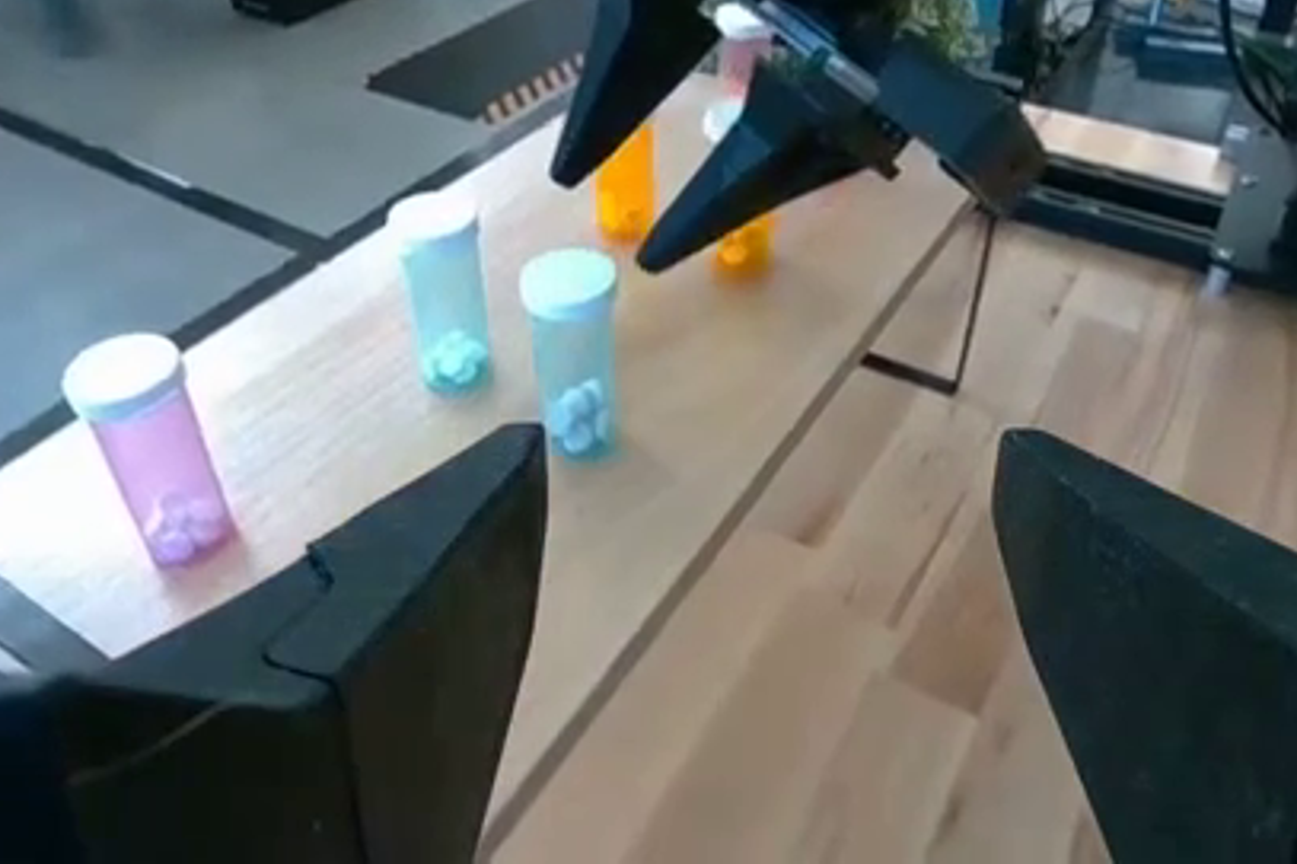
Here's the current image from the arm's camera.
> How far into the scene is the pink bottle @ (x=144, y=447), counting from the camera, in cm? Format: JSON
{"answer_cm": 24.9}
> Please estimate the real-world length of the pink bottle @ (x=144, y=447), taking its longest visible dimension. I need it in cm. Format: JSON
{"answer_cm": 6.2}
